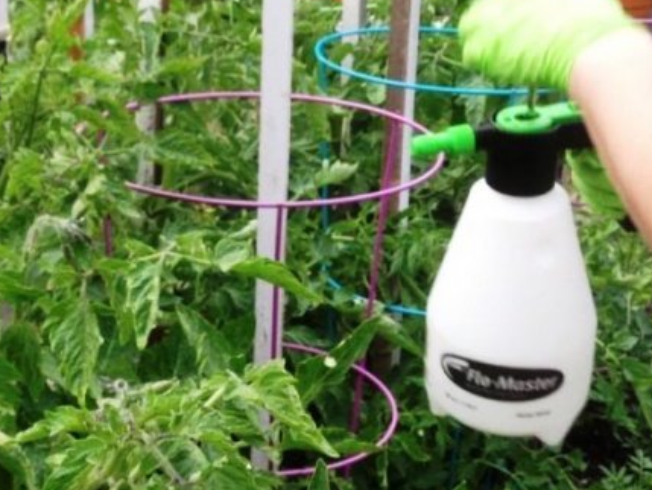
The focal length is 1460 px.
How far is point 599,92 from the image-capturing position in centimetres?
127

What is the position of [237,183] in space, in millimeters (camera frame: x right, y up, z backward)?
(-131, 92, -2176)

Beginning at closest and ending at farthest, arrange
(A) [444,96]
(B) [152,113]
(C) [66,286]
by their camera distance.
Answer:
1. (C) [66,286]
2. (B) [152,113]
3. (A) [444,96]

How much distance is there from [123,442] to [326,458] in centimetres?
80

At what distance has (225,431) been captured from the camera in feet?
4.30

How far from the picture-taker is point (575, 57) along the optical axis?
4.39ft

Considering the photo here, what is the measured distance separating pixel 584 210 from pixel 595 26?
1501 mm

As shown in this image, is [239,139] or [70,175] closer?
[70,175]

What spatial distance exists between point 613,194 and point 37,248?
794mm

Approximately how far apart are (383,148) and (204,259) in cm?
98

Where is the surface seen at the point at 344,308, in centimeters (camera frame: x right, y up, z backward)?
(3, -9, -206)

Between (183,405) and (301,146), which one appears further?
(301,146)

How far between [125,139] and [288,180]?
0.25 metres

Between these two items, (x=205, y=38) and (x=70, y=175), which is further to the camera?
(x=205, y=38)

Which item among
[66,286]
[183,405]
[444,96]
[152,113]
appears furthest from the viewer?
[444,96]

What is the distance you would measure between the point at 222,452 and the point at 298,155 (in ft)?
3.45

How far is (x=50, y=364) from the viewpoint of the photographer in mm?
1611

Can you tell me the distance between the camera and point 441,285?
1.66 meters

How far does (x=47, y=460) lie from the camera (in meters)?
1.32

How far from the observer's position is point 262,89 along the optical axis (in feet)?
5.82

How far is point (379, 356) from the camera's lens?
2.20 metres

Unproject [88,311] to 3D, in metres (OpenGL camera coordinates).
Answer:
(-0.24, -0.07, -1.50)

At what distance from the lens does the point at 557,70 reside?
1.38 metres
